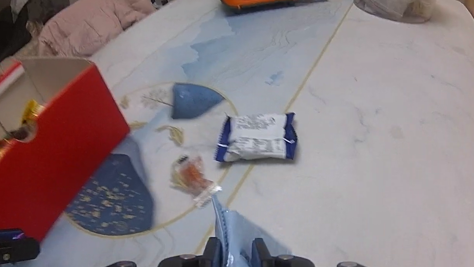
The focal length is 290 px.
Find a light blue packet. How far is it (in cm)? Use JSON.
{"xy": [232, 234], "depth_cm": 14.6}
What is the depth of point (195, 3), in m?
0.630
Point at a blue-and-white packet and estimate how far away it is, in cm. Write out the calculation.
Location: (257, 142)
Opposite edges: (218, 138), (297, 136)
Size in pixels = √((297 - 218)² + (138 - 136)²) = 79 px
Physical size ≈ 8.2 cm
Depth = focal length × physical size / size in pixels = 290 × 8.2 / 79 = 30.1 cm
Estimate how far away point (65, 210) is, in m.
0.296
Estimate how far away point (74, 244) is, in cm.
26.7
